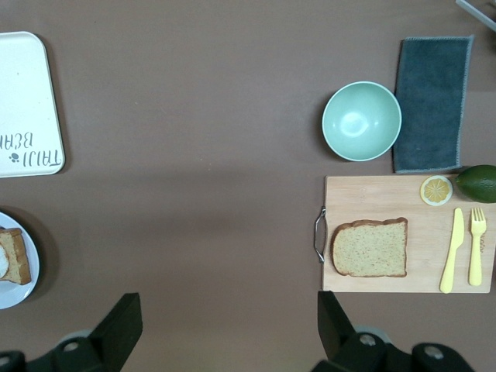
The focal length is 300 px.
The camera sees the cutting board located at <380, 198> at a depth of 22 inches.
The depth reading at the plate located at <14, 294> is 24 inches.
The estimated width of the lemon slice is 2 inches.
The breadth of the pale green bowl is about 5 inches.
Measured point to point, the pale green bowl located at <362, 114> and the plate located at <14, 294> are 31 inches apart.
